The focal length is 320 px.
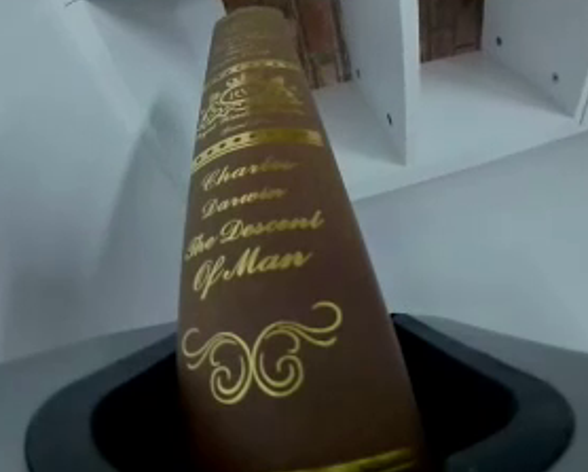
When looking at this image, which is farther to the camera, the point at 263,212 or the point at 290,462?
the point at 263,212

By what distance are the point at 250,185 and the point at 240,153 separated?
13 millimetres

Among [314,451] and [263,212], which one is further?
[263,212]

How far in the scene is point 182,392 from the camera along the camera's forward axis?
8.3cm

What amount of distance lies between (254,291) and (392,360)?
0.04 metres

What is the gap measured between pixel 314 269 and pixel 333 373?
0.084 feet

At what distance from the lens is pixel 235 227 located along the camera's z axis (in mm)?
90

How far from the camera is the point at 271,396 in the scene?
0.07 meters

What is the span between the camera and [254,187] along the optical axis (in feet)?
0.31

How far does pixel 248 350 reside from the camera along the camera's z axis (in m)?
0.07

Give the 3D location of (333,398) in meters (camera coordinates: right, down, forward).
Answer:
(0.008, 0.036, 0.068)

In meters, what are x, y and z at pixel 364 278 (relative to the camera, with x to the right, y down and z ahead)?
(0.019, 0.012, 0.087)

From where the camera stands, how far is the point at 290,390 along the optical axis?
0.07 metres

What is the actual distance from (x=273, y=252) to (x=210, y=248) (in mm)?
20

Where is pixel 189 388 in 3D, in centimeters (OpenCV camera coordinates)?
(-2.7, 4.0, 8.0)

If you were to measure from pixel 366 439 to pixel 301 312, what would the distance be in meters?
0.03

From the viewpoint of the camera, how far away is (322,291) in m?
0.08

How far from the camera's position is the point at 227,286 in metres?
0.08

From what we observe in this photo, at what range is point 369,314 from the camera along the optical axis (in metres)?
0.08

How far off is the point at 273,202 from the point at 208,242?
0.02 m
